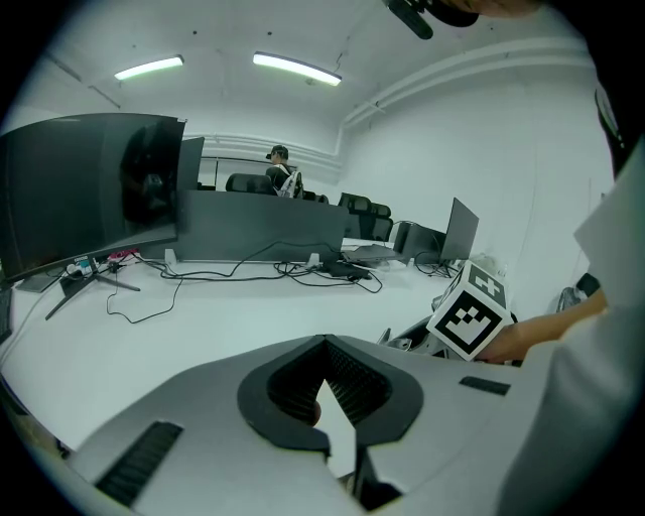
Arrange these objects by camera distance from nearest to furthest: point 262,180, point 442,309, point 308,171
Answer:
point 442,309 < point 262,180 < point 308,171

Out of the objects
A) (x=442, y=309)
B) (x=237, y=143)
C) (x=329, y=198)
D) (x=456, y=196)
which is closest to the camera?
(x=442, y=309)

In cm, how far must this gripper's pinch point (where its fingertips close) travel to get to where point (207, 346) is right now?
25.8

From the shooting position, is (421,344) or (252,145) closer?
(421,344)

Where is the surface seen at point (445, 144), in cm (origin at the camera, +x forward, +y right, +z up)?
(122.9, 145.5, 135.1)

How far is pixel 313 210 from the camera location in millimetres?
543

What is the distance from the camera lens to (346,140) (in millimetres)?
2924

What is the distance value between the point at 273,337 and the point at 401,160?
2.568m

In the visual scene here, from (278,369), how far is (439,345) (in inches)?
6.91

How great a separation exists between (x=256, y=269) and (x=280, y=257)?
4.09 inches

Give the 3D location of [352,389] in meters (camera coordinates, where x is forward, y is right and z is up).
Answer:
(0.073, 0.018, -0.077)

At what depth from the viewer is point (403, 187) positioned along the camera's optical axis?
1876 mm

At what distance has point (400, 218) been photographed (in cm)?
195.9

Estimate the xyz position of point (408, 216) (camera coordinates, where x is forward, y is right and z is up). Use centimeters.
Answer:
(184.0, 116.3, 58.1)

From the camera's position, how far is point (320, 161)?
3.084 m

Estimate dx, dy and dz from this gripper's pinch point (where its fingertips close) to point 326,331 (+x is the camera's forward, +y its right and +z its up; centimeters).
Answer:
(20.6, 0.1, -10.5)

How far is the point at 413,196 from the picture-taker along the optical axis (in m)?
1.747

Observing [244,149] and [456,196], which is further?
[244,149]

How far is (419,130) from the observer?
58.69 inches

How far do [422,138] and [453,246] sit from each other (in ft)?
5.726

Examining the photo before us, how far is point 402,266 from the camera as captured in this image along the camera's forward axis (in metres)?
0.819

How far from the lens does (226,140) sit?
218.1cm

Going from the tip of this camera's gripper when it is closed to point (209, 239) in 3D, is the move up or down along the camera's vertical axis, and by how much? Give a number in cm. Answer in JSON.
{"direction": "up", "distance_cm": 12.2}

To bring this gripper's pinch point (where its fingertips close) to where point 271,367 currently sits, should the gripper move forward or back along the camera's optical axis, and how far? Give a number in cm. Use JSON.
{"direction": "back", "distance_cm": 4.5}

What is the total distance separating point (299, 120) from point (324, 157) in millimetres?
932

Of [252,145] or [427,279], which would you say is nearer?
[427,279]

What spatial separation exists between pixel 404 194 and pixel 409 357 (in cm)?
232.0
